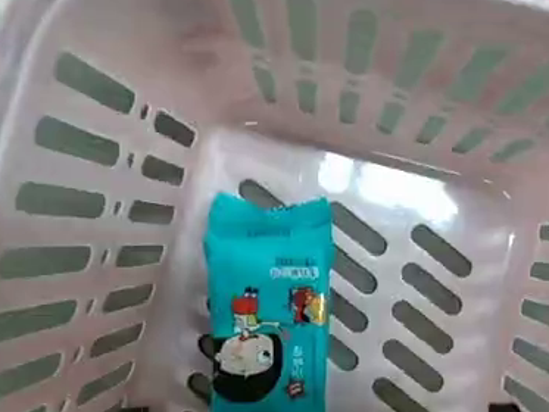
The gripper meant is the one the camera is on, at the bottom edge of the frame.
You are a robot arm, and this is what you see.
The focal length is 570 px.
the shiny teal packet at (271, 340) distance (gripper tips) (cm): 7.7
